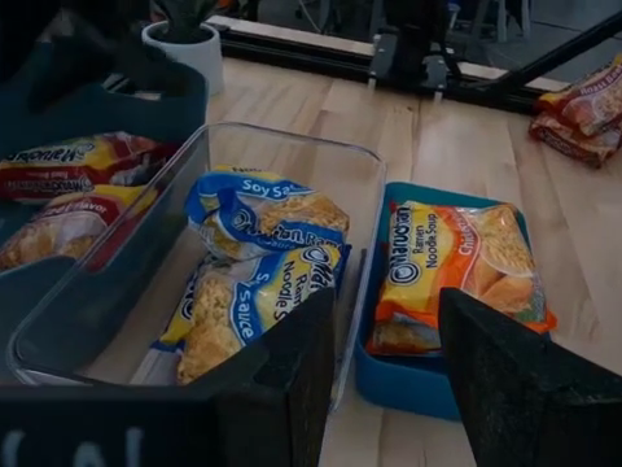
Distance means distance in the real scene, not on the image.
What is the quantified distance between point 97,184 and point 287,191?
159 mm

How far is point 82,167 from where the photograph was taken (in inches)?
14.27

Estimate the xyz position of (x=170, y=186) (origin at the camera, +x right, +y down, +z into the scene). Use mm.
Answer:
(-103, -35, 324)

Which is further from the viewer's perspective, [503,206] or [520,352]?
[503,206]

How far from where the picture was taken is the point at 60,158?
0.371 meters

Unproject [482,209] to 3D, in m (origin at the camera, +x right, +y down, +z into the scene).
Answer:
(0.145, -0.020, 0.341)

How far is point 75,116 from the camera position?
17.35 inches

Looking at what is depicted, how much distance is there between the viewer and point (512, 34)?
3.158m

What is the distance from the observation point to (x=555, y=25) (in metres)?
3.360

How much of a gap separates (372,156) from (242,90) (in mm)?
244

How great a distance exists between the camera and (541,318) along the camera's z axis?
0.259m

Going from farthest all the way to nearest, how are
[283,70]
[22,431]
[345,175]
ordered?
[283,70] → [345,175] → [22,431]

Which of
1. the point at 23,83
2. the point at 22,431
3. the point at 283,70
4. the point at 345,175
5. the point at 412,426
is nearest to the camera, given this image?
the point at 22,431

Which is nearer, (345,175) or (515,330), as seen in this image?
(515,330)

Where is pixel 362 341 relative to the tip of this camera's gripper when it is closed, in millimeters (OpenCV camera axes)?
(16, 58, 194)

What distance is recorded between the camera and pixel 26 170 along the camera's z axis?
0.383 meters

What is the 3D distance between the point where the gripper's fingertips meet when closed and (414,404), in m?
0.197

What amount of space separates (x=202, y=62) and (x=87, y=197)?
0.328 meters

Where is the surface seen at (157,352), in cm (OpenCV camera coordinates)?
(-10.9, 8.5, 31.2)

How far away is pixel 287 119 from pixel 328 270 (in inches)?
14.60

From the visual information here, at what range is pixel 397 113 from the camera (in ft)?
2.050

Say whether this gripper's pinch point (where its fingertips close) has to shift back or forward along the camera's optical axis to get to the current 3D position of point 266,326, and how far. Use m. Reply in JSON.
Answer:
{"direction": "forward", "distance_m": 0.128}

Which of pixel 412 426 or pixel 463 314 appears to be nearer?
pixel 463 314

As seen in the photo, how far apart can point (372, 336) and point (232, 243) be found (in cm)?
11.9

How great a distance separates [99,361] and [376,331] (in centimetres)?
19.6

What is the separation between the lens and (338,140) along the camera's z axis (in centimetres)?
55.4

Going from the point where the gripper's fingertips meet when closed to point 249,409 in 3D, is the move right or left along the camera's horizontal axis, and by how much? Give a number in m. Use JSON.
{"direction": "left", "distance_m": 0.028}
